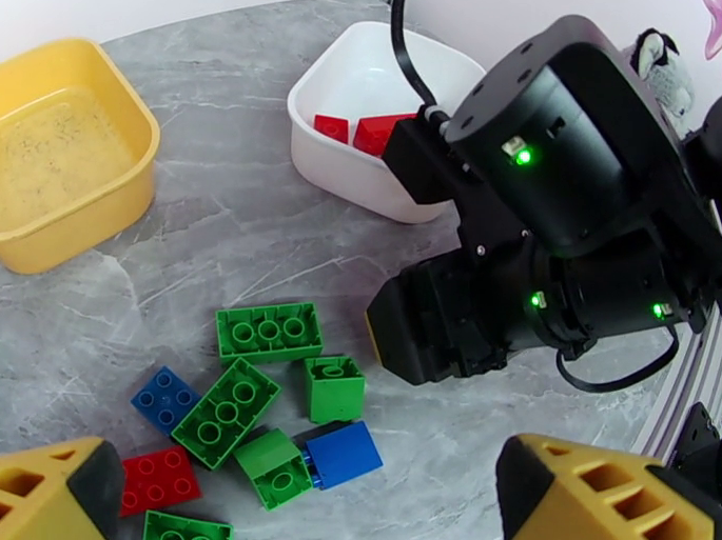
Q1. How far is the yellow tub near x=54, y=137 from the fingertips, broken down into sideways, up-down and forward-back?
A1. left: 24.7 cm, up: 1.4 cm, forward: 31.1 cm

Q2. what's the forward distance to the blue square brick near x=164, y=400 from the fingertips along the approach axis
A2. approximately 11.1 cm

Q3. Should the end effector go left or right so it's aligned with the blue square brick near x=164, y=400?
A3. left

